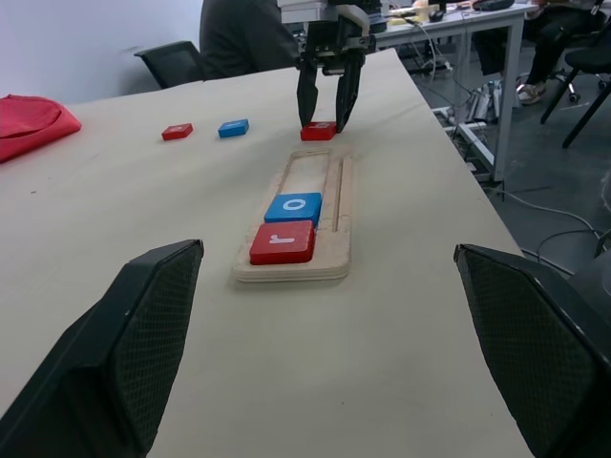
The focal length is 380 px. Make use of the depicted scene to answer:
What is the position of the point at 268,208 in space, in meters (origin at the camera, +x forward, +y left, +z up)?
(0.235, 0.023, 0.014)

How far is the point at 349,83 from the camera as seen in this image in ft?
1.119

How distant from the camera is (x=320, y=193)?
0.240 metres

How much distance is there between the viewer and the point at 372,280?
7.06 inches

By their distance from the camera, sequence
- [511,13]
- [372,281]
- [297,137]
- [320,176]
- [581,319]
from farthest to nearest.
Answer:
[511,13], [297,137], [320,176], [372,281], [581,319]

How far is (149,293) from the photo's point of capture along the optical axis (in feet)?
0.224

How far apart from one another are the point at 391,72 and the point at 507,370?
535 millimetres

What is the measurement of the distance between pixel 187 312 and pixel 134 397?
0.030 meters

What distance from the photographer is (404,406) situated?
0.119m

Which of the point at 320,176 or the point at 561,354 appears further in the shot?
the point at 320,176

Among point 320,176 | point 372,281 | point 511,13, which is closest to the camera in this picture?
point 372,281

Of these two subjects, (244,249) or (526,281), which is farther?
(244,249)

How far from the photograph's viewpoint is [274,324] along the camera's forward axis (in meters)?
0.166

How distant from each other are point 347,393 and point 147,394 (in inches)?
3.09

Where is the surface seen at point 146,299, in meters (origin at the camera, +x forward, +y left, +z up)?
(0.067, 0.028, -0.012)

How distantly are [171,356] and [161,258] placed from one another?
21 mm

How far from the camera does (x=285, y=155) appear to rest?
13.27 inches

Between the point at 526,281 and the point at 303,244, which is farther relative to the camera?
the point at 303,244

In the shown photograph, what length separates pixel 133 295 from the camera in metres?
0.066

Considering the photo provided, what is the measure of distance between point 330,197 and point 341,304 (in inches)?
3.62

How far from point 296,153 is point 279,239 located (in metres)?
0.138

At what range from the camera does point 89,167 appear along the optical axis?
0.411 metres

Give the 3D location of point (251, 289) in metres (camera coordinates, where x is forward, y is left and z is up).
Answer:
(0.189, 0.027, -0.030)
